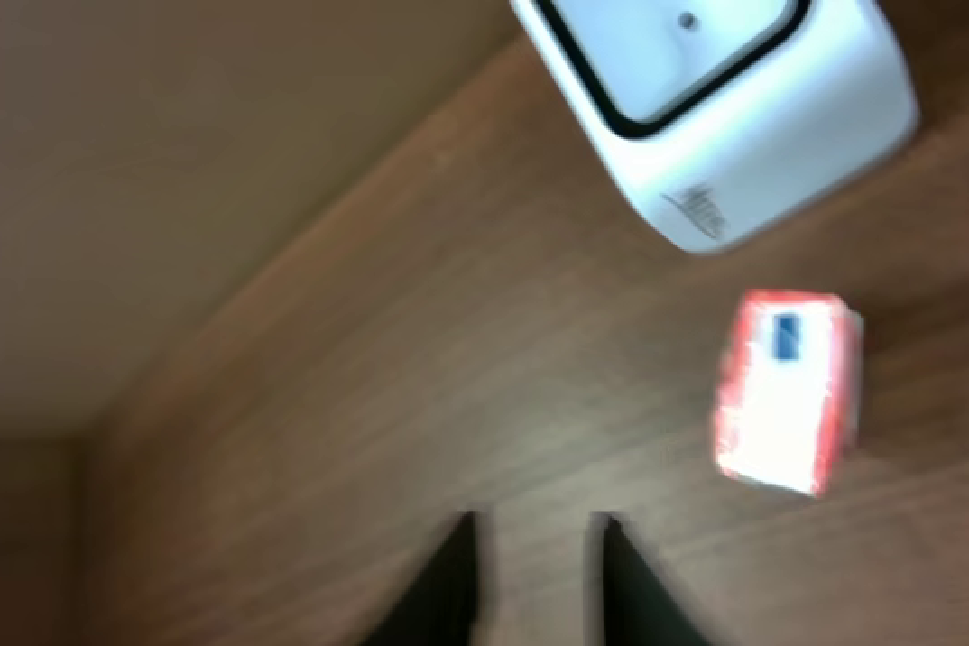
[INFO] tool tip to the white scanner along axis: 12.0 cm
[INFO] lateral correction for the white scanner: right: 6.2 cm
[INFO] Camera frame vertical offset sign from the gripper's centerline for the white scanner: up
